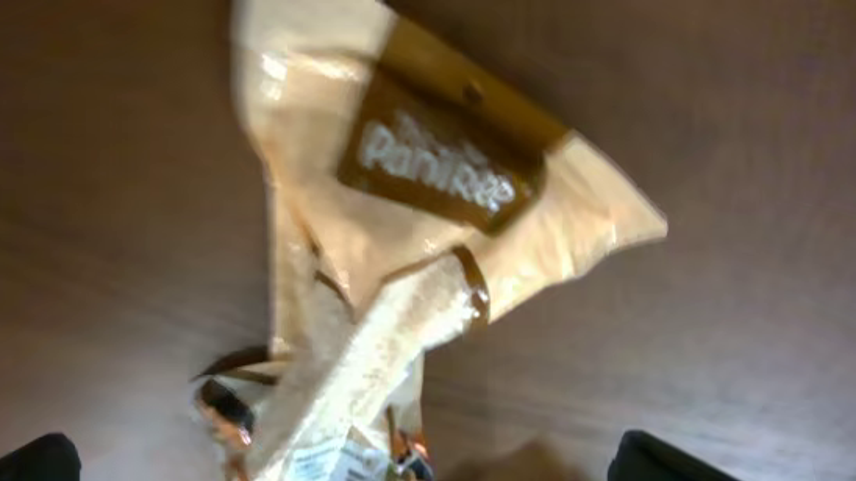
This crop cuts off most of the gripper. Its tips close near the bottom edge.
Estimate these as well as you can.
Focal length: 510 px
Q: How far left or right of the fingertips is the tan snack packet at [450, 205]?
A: 2.9 cm right.
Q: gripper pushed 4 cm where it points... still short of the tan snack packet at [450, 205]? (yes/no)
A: Yes.
